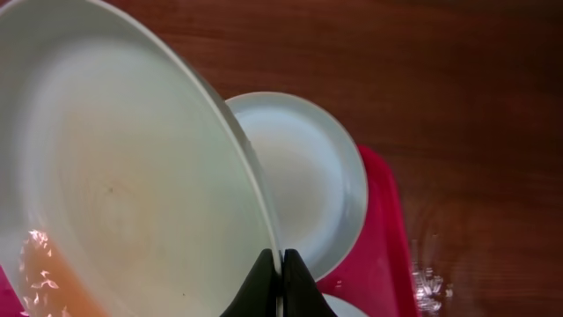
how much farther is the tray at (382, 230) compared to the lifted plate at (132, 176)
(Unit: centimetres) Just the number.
16.7
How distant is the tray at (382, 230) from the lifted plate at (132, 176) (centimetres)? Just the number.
25.1
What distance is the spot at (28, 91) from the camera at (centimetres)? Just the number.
14.2
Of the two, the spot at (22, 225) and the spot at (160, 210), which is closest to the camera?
spot at (160, 210)
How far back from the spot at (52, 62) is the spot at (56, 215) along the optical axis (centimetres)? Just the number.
2.4
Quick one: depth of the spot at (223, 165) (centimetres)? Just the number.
11.0
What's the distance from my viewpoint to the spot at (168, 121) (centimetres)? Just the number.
11.7
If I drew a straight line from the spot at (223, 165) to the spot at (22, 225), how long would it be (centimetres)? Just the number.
13.9
